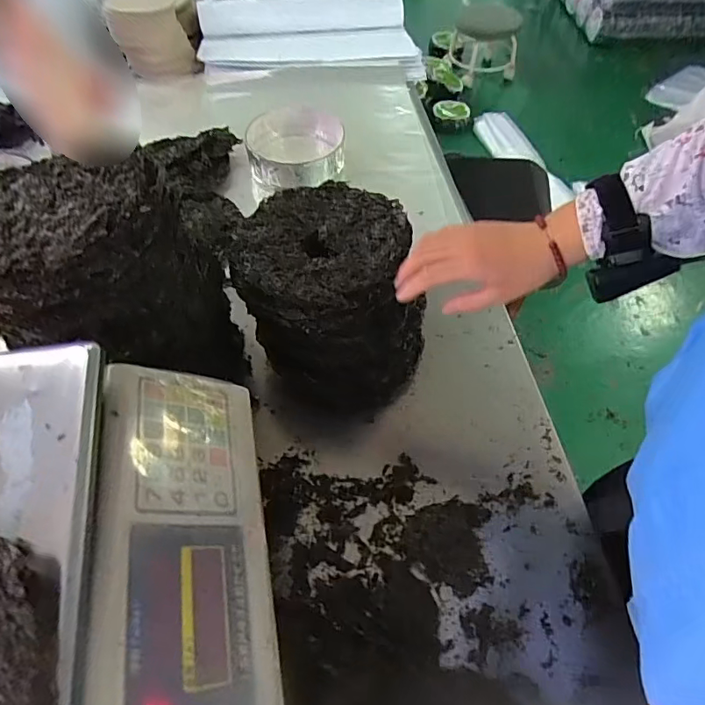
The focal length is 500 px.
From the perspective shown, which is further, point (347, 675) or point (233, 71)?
point (233, 71)

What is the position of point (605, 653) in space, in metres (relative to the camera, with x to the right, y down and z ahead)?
(0.258, 0.307, 0.510)

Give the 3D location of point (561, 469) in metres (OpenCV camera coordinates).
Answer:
(0.260, 0.145, 0.622)

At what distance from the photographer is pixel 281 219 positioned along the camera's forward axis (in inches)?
23.23

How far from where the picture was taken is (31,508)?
0.293 m

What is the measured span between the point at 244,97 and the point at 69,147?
1.258 feet

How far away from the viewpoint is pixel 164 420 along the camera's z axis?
38.6cm

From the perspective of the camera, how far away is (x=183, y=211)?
0.822m

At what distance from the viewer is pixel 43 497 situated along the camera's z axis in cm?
29.6

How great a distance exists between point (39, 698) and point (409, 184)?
0.909 m

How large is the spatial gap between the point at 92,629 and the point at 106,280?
0.273 m

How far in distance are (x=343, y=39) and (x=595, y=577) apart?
141.8 centimetres

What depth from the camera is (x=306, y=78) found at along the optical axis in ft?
3.856

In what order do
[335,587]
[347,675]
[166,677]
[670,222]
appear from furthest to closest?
[335,587], [347,675], [670,222], [166,677]

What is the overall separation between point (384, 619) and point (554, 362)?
50.45 inches

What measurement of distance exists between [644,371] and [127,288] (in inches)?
62.94

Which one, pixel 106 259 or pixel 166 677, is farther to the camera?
pixel 106 259

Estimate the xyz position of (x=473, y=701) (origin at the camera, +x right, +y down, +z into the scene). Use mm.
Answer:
(116, 337, 483)

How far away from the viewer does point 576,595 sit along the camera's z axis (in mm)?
541

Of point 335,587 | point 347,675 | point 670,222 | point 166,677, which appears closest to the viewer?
point 166,677

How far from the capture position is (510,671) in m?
0.497

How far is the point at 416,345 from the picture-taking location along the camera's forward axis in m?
0.676
